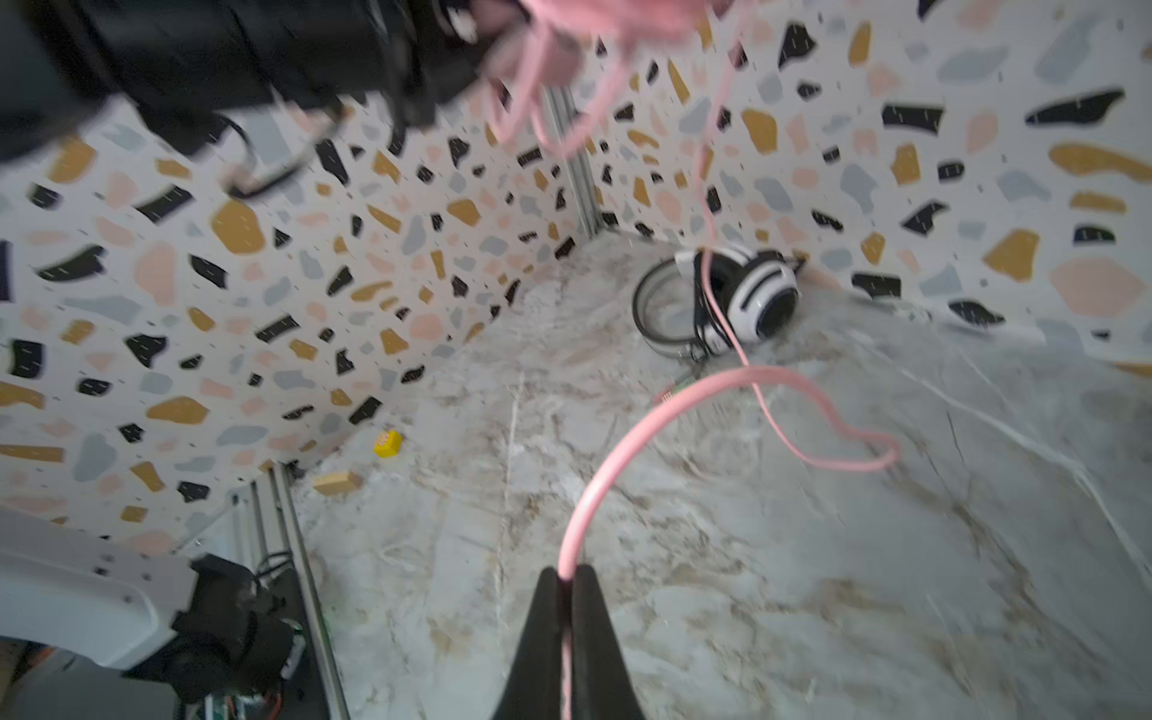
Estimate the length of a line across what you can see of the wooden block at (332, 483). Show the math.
True span: about 6.9 cm
Endpoints: (313, 488), (360, 478)
Span in the image = sqrt((360 - 313)^2 + (488 - 478)^2) = 48 px
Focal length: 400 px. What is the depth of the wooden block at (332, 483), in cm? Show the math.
Distance from the camera = focal length * true span / span in the image = 400 * 6.9 / 48 = 57.5 cm
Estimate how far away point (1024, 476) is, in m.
0.348
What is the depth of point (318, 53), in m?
0.193
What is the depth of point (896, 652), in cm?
30.0
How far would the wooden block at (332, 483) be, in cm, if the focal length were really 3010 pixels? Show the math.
Distance from the camera = focal length * true span / span in the image = 3010 * 6.9 / 48 = 432.7 cm
